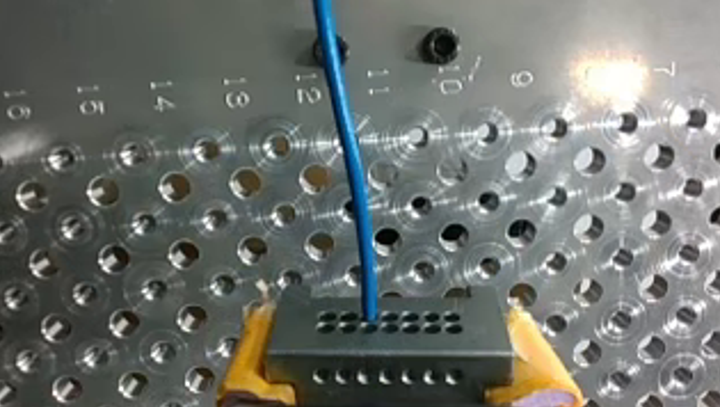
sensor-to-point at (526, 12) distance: 7.5 inches
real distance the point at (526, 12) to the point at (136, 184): 4.7 inches
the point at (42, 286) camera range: 8.1 inches
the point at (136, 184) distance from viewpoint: 7.9 inches
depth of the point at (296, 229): 8.0 inches
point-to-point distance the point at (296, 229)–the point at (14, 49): 3.5 inches
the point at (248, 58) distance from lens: 7.6 inches
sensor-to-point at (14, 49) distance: 7.6 inches
